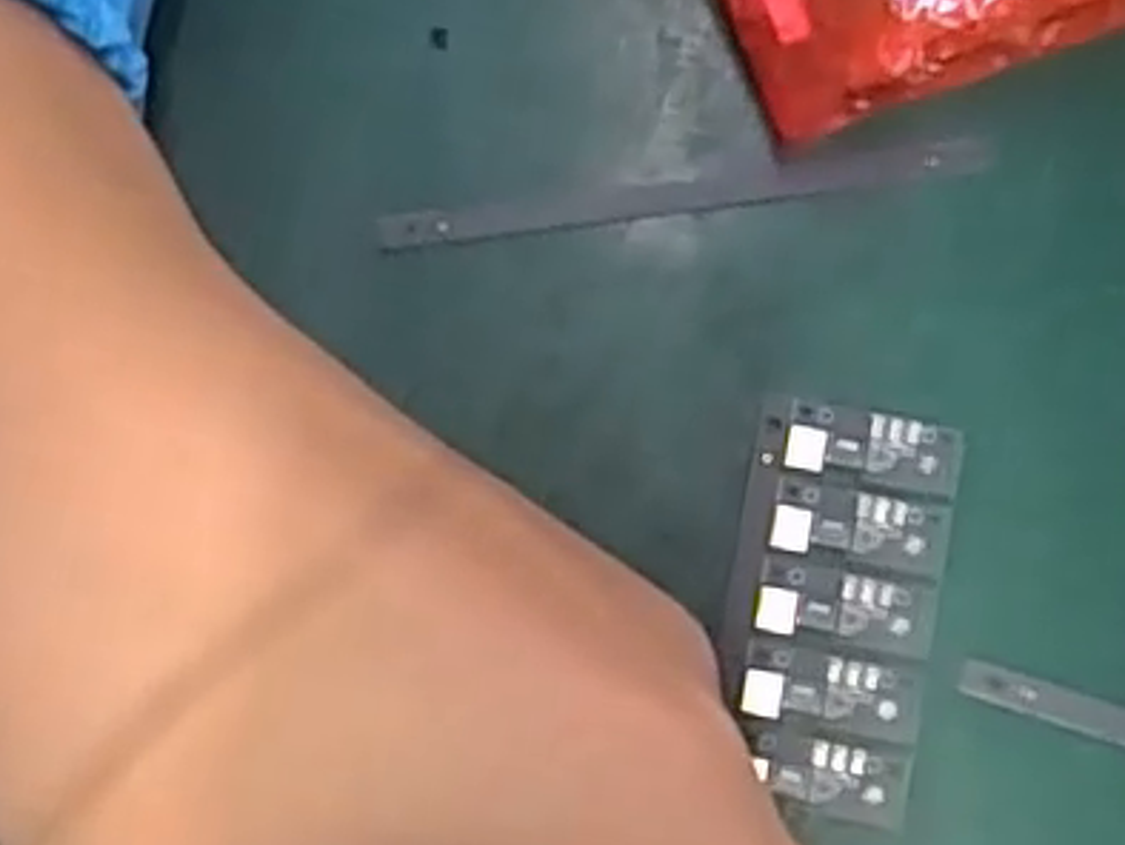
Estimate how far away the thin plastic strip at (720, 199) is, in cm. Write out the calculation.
Endpoints: (377, 241), (989, 153)
True size ≈ 9.4 cm
Size in pixels = √((989 − 377)² + (241 − 153)²) = 618 px
Focal length ≈ 1610 px
Depth = focal length × true size ÷ size in pixels = 1610 × 9.4 ÷ 618 = 24.5 cm
